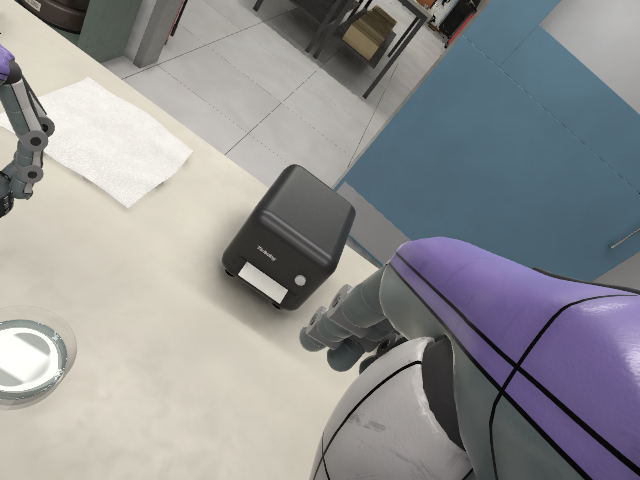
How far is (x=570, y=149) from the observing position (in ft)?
6.182

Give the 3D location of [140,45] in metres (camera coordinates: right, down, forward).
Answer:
(-0.912, -0.989, 2.311)

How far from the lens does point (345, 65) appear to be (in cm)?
440.8

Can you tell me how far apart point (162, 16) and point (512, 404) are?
256.3 cm

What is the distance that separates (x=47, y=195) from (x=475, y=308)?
0.586 m

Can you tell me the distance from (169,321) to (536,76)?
5.970 ft

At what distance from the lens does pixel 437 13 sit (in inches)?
443.36

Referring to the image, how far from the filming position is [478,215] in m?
2.149

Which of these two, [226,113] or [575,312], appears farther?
[226,113]

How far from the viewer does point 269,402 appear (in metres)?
0.538

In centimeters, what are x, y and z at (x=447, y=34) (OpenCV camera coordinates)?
(268.2, -432.2, 956.4)

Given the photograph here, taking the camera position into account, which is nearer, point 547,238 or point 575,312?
point 575,312

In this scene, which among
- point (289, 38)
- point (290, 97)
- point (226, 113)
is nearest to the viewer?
point (226, 113)

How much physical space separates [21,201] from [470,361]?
580mm

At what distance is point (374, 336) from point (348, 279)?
0.576 metres

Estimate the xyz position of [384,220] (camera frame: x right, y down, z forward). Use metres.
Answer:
(0.333, -0.101, 2.345)

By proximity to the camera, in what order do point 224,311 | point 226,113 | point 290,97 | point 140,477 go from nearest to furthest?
point 140,477 → point 224,311 → point 226,113 → point 290,97

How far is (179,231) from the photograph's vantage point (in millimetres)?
629

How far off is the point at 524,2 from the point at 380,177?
926 millimetres

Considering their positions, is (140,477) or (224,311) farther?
(224,311)

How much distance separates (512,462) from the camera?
0.062m

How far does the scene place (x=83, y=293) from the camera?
1.616ft

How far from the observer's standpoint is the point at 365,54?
13.062 ft
